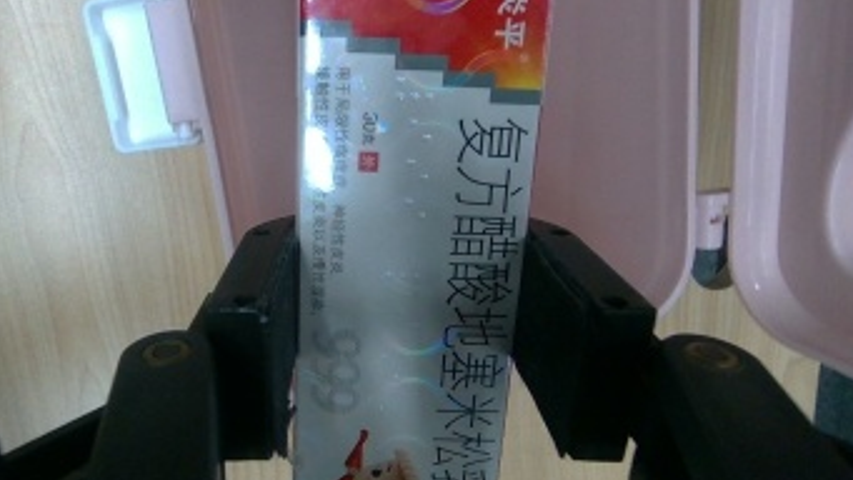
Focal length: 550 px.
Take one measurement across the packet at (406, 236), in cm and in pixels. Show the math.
Actual span ≈ 3.4 cm
Edge pixels: (299, 235), (524, 238)
Apparent span = √((524 - 299)² + (238 - 235)²) = 225 px
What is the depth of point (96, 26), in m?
0.162
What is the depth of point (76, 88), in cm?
25.7
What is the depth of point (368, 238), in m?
0.081
